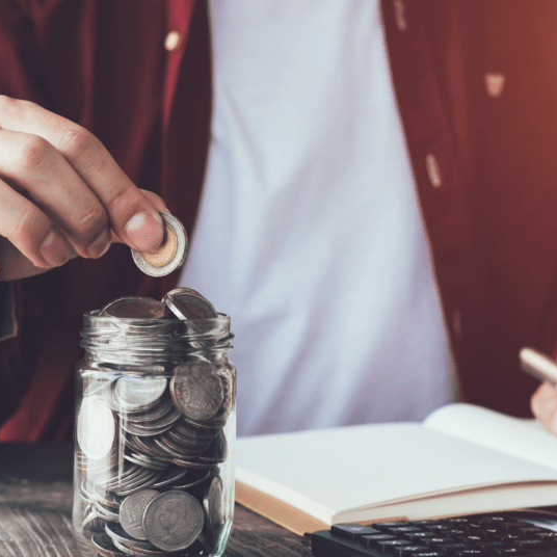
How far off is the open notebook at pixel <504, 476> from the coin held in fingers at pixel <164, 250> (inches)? 7.4 inches.
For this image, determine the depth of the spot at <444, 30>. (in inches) 39.9 inches.
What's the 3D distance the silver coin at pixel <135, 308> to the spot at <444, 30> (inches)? 19.9 inches.
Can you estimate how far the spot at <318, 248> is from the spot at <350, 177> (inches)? 2.2 inches.
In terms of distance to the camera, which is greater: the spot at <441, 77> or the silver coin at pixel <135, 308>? The spot at <441, 77>.
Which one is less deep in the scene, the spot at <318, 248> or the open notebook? The open notebook.
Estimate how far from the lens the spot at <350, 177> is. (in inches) 38.4 inches.
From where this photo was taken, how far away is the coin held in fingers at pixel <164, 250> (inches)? 23.6 inches.
